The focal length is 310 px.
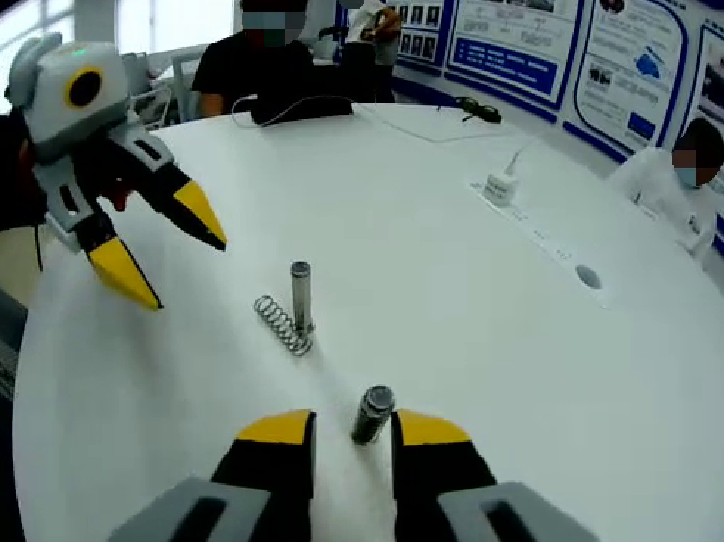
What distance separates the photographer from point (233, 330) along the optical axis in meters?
0.207

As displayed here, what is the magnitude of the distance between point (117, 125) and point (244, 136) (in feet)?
1.229

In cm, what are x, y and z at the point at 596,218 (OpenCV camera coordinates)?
(43.1, -9.4, 44.5)

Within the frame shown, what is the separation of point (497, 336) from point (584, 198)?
49.1 centimetres

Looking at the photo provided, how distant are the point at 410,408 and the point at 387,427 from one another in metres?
0.020

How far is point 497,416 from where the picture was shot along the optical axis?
7.04 inches

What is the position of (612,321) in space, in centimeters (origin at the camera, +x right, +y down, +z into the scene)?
(27.6, 5.7, 25.6)

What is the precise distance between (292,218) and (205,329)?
154 mm

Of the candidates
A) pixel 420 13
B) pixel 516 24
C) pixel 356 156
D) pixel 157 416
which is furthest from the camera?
pixel 420 13

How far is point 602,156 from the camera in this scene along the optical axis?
1461mm

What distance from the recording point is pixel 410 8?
2341 mm

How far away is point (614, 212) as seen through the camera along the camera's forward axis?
0.498 meters

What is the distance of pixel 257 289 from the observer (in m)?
0.238

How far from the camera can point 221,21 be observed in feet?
9.522

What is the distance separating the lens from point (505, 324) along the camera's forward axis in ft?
0.788

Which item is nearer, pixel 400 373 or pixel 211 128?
pixel 400 373

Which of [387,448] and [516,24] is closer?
[387,448]

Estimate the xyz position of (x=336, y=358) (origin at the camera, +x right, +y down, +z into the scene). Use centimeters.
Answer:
(-1.7, 5.9, 20.2)

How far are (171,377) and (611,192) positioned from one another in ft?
3.078

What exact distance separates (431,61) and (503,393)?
316.0 centimetres

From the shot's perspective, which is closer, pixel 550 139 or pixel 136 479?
pixel 136 479

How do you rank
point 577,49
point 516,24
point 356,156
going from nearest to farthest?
point 356,156, point 577,49, point 516,24

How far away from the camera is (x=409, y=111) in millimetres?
748
